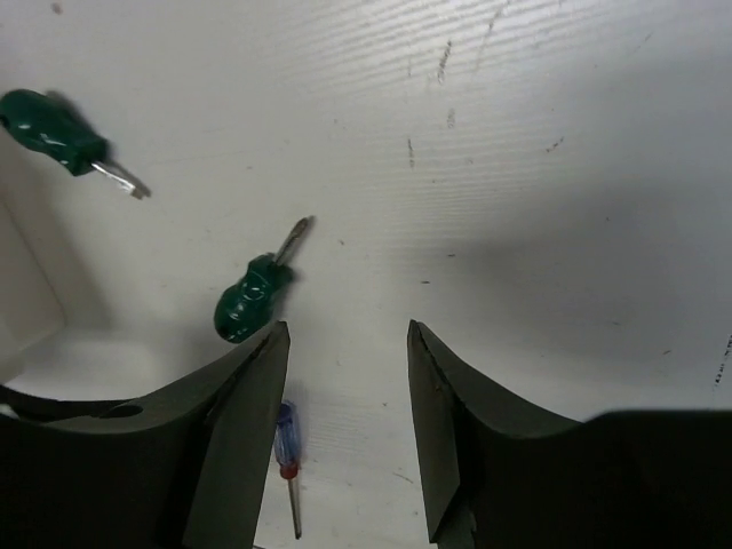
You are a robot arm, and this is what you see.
### Would telling the robot to swing its gripper leftward in the camera frame send it away from it or toward it, with respect to the cross-tipped green screwdriver at <249, 303>?
A) toward it
B) away from it
A) toward it

### Suppose the flat-bladed green screwdriver at <53, 127> leans over sideways onto the cross-tipped green screwdriver at <249, 303>. Which side of the flat-bladed green screwdriver at <53, 127> should be propped, left or right, camera's view?
A) left
B) right
B) right

